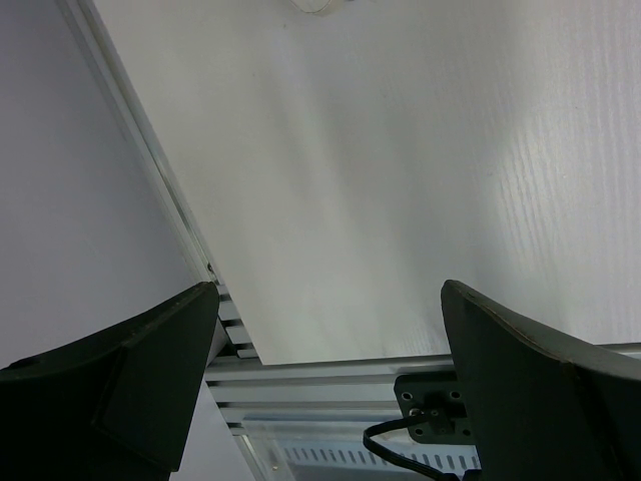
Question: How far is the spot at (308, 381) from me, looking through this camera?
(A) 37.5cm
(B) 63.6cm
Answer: A

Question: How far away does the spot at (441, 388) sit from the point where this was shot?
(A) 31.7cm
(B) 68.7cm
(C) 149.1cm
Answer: A

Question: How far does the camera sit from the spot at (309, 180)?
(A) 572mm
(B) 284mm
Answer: B

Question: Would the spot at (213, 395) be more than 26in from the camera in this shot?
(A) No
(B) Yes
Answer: A

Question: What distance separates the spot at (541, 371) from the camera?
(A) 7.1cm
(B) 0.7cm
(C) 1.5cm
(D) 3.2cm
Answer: A

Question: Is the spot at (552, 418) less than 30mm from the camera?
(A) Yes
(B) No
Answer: B

